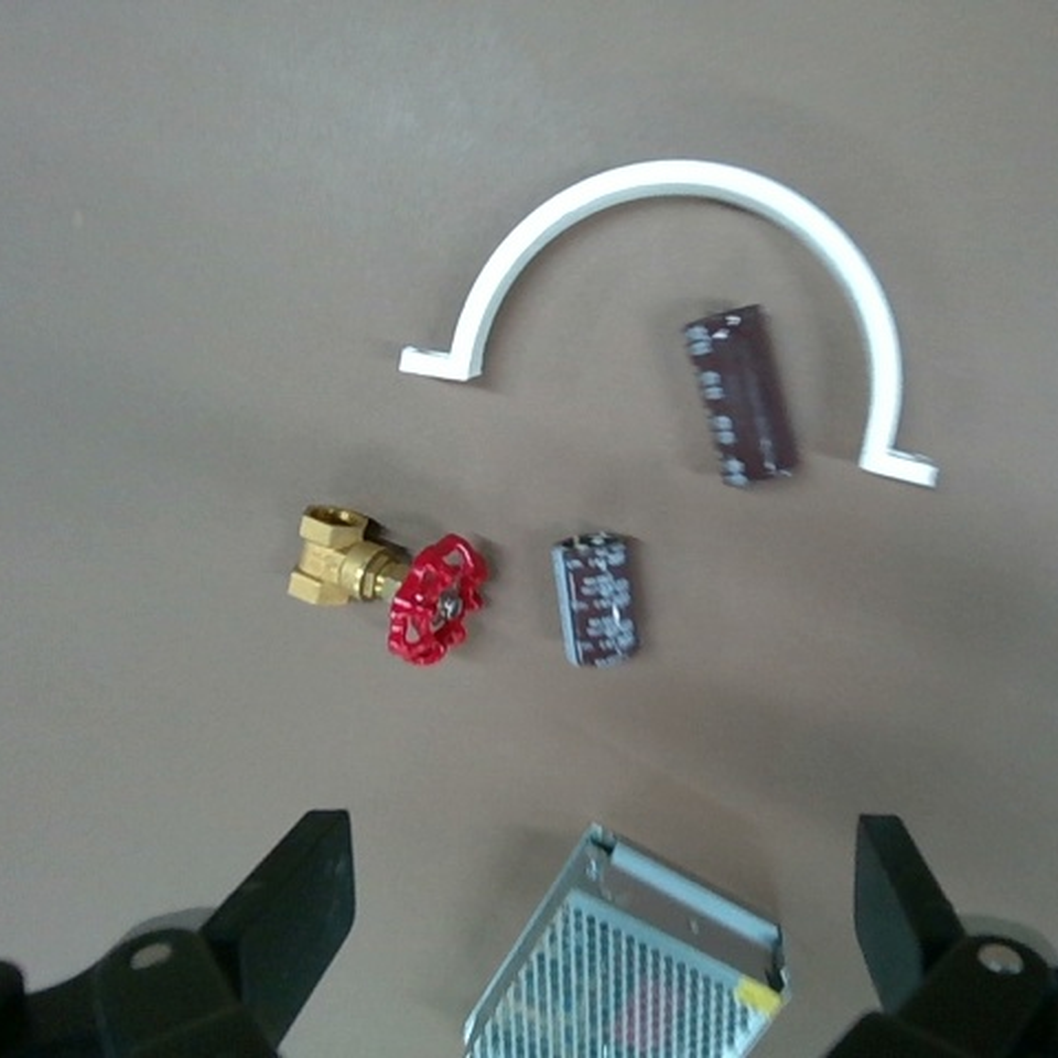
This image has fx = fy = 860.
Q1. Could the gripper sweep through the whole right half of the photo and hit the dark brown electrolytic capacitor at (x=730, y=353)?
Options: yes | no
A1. yes

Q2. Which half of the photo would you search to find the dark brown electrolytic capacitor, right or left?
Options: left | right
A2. right

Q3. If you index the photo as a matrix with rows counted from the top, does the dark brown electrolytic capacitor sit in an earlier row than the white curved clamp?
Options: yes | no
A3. no

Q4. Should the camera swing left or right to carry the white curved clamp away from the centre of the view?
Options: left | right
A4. left

